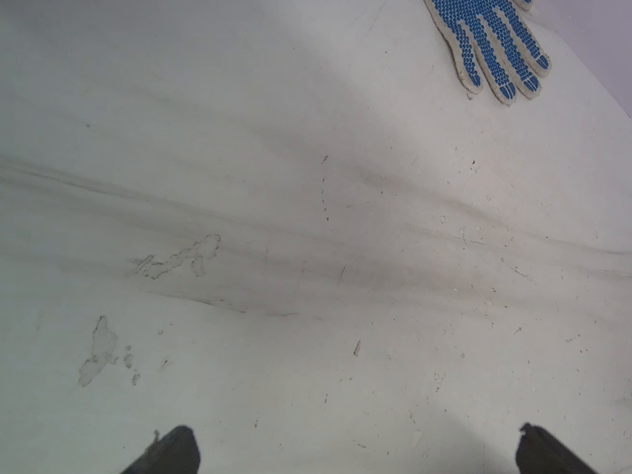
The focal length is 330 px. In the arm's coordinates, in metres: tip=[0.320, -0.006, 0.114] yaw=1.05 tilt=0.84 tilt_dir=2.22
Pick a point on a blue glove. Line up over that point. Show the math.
Blue glove: at (485, 24)
Spot straight below the gripper: (292, 405)
Error right in the picture ≈ 0.159 m
Error up in the picture ≈ 0.307 m
Picture right, in the arm's axes = (cos(yaw), sin(yaw)) = (cos(1.05), sin(1.05)) = (0.498, 0.867)
Picture up, in the arm's axes = (-sin(yaw), cos(yaw)) = (-0.867, 0.498)
Move = error right × picture right + error up × picture up = 0.159 × (0.498, 0.867) + 0.307 × (-0.867, 0.498) = (-0.187, 0.291) m
New position = tip + move = (0.320, -0.006) + (-0.187, 0.291) = (0.133, 0.285) m
Distance to move = √((-0.187)² + 0.291²) = 0.346 m
Lined up to begin with (within 0.02 m)? 0.346 ≥ 0.02, so no
